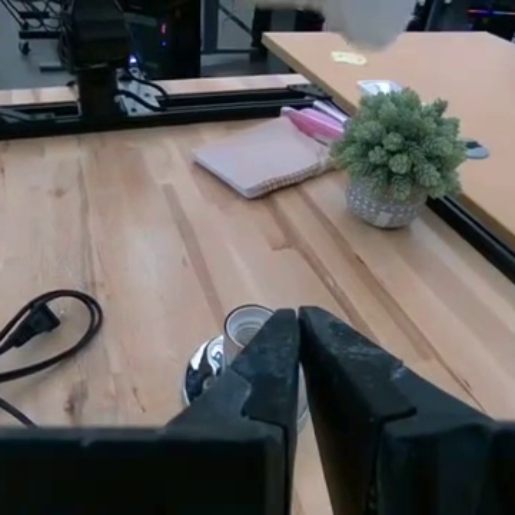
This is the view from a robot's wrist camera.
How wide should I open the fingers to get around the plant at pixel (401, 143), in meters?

0.137

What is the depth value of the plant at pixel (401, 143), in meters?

0.476

